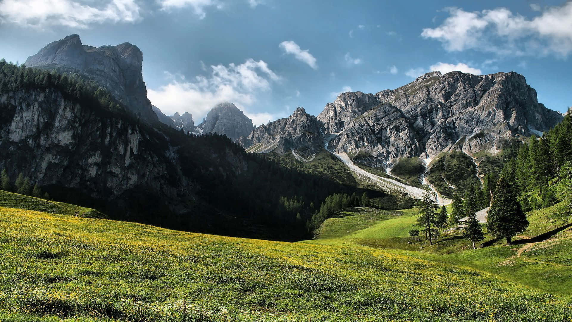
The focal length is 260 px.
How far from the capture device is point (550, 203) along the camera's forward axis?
69.8 meters

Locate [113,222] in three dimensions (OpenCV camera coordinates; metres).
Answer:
(-28.66, 10.15, 43.56)

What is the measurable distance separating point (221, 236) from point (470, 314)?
4401cm

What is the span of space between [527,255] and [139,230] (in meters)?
59.0

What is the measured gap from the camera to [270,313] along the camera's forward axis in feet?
55.8

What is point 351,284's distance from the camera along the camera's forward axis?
2552cm

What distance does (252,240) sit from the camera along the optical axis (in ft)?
173

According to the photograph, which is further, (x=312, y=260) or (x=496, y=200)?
(x=496, y=200)

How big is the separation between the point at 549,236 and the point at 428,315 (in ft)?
145

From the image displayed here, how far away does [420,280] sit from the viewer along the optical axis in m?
29.7

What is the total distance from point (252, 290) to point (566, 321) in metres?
21.7

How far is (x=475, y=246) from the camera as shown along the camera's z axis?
56.5m

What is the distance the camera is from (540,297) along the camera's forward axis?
24016 mm

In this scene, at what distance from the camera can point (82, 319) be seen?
439 inches

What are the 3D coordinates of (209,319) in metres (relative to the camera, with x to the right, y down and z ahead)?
(-4.03, 8.39, 13.91)

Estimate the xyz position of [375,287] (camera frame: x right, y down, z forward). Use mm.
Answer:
(8581, 12134, 25281)

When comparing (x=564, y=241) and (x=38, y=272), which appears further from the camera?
(x=564, y=241)

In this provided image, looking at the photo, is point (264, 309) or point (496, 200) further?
point (496, 200)

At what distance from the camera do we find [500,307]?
21109 millimetres

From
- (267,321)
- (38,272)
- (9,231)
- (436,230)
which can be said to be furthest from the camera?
(436,230)

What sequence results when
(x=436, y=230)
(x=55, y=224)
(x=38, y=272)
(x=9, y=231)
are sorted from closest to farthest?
(x=38, y=272), (x=9, y=231), (x=55, y=224), (x=436, y=230)

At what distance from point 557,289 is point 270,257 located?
3096 cm

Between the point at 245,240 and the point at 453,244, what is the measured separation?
51452 millimetres
